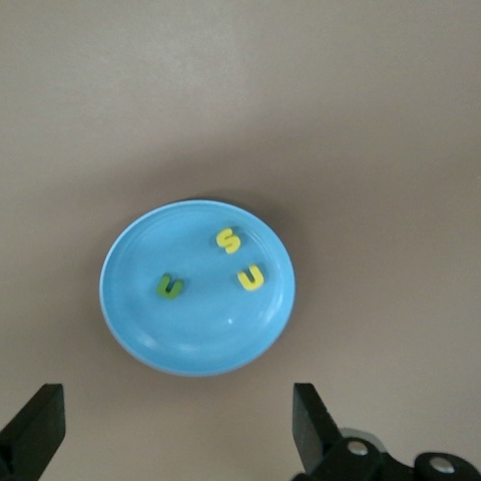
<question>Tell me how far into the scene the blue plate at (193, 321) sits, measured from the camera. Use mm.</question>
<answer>423 millimeters</answer>
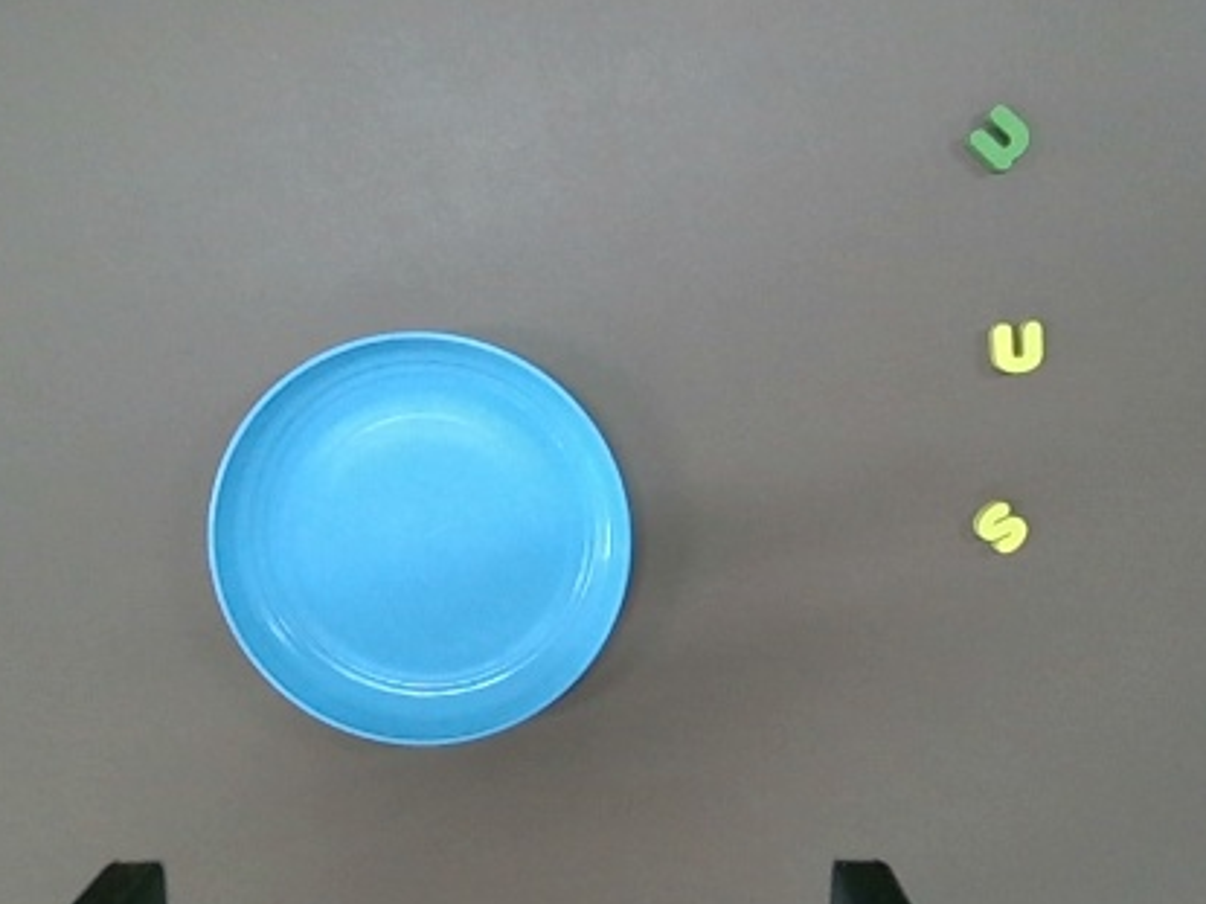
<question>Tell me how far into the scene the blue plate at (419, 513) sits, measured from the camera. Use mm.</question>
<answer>543 millimeters</answer>
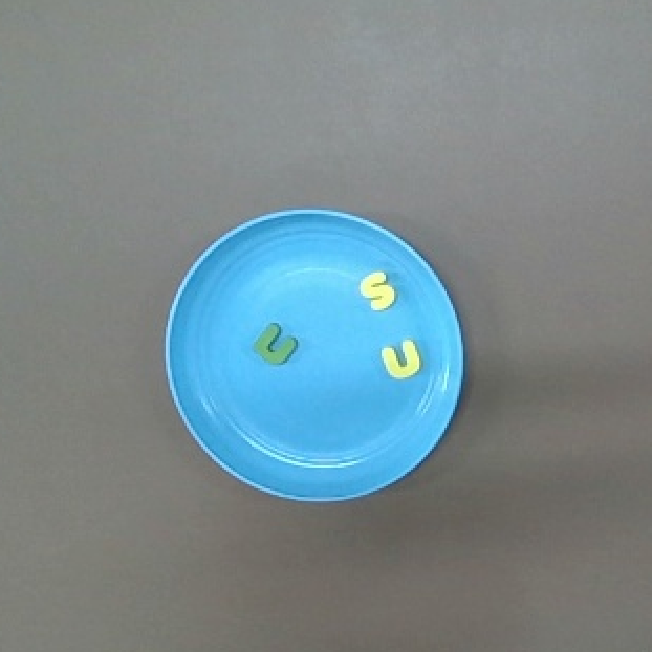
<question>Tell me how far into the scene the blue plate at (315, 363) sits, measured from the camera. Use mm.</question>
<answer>557 millimeters</answer>
